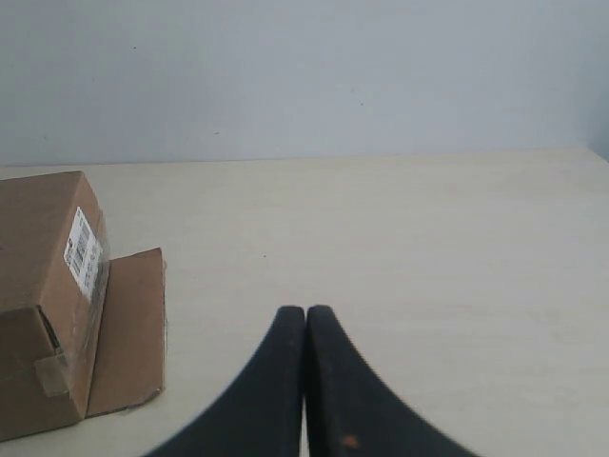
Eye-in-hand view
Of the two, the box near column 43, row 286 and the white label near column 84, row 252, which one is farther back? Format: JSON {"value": "white label"}
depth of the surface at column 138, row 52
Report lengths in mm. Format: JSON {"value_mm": 627}
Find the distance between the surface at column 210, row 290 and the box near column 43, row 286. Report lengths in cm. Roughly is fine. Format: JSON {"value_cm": 18}
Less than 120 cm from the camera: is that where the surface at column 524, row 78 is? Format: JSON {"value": true}
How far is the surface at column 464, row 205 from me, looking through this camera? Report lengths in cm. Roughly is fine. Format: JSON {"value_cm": 58}
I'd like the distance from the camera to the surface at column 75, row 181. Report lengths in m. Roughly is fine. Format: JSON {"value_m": 0.41}
